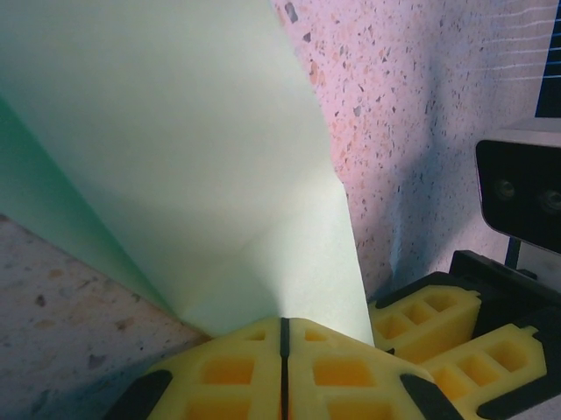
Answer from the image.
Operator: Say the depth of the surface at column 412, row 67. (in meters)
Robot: 0.135 meters
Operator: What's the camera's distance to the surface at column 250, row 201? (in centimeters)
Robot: 7.7 centimeters
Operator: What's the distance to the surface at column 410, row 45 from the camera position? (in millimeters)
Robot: 129 millimeters
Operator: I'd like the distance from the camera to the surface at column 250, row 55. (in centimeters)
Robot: 7.2 centimeters
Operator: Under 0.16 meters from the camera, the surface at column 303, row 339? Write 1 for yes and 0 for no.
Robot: 1
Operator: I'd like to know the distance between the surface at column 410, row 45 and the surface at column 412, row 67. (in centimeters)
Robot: 0.9 centimeters
